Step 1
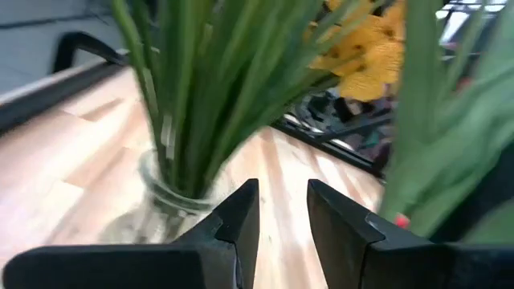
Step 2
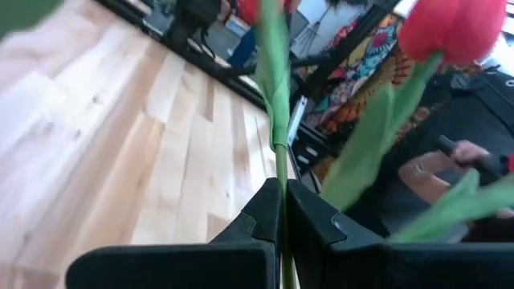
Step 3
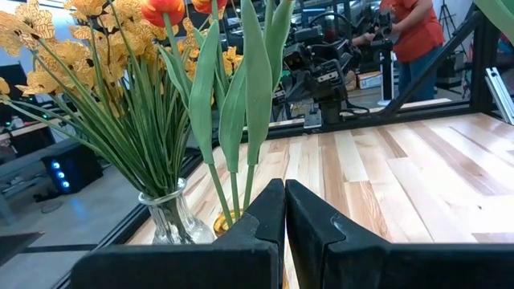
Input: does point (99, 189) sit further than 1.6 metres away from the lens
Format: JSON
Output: {"estimate": true}
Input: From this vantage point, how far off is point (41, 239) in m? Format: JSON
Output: {"estimate_m": 2.192}
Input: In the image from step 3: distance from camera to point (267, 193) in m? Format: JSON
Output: {"estimate_m": 0.089}
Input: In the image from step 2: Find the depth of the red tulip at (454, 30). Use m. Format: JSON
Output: {"estimate_m": 0.092}
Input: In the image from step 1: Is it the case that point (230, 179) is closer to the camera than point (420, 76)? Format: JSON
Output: {"estimate": false}
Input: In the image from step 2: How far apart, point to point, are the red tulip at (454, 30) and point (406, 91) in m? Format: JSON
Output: {"estimate_m": 0.027}
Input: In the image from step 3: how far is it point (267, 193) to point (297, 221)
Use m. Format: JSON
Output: {"estimate_m": 0.014}
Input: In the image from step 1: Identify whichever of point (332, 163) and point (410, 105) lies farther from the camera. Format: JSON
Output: {"estimate": "point (332, 163)"}
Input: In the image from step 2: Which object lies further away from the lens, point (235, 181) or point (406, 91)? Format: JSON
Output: {"estimate": "point (235, 181)"}
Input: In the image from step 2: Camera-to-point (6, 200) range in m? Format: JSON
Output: {"estimate_m": 0.217}
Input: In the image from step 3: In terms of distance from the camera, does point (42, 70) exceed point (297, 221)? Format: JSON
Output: {"estimate": true}
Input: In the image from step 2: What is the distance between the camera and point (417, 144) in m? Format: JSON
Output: {"estimate_m": 2.106}
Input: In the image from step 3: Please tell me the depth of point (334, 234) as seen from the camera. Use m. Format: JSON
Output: {"estimate_m": 0.062}
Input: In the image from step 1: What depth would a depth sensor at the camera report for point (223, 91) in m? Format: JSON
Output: {"estimate_m": 0.093}
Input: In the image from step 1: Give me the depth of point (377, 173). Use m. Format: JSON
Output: {"estimate_m": 0.800}
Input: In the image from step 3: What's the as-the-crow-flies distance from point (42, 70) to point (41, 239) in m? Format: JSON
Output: {"estimate_m": 2.743}
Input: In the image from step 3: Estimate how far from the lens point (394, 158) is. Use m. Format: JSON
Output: {"estimate_m": 0.514}
